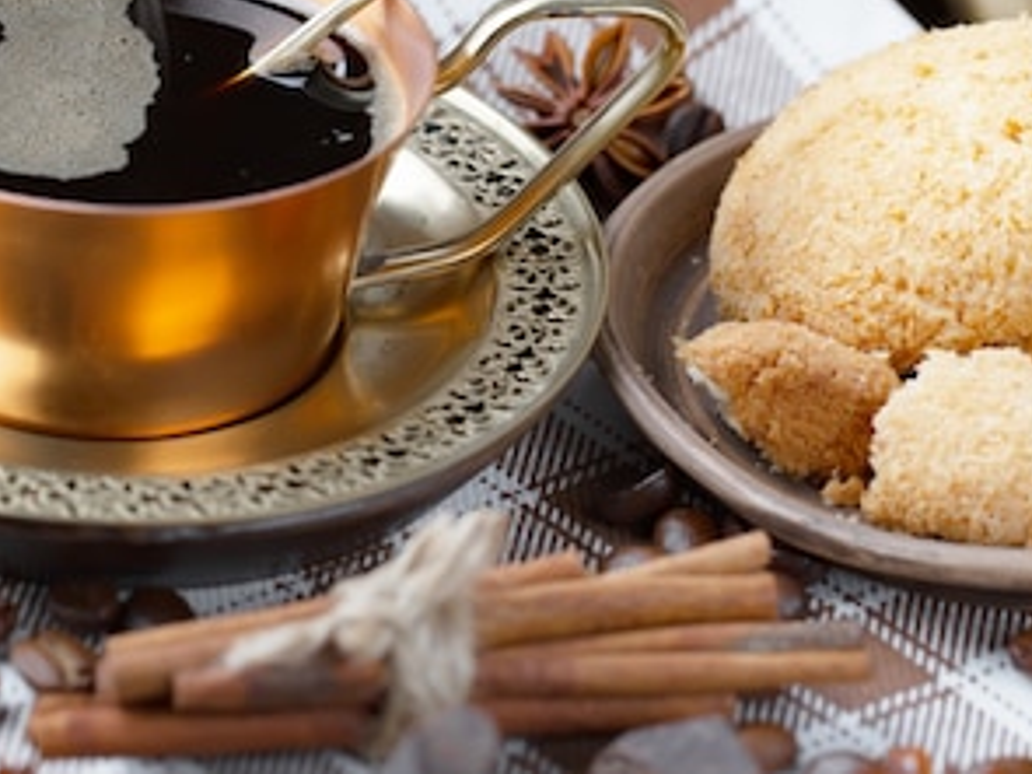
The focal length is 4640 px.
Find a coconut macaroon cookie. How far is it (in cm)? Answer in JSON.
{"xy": [949, 190], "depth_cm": 62.8}
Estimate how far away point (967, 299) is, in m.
0.62
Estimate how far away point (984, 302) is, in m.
0.62
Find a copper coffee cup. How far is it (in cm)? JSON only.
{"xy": [152, 260], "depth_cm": 58.6}
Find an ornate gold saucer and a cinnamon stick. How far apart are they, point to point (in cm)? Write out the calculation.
Ornate gold saucer: at (50, 495), depth ≈ 58.3 cm
Cinnamon stick: at (320, 723), depth ≈ 56.6 cm
Difference in the image plane ≈ 4.2 cm
Depth difference = 58.3 - 56.6 = 1.7 cm
Distance = sqrt(difference in the image plane^2 + depth difference^2) = sqrt(4.2^2 + 1.7^2) = 4.5 cm
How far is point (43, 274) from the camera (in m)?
0.59
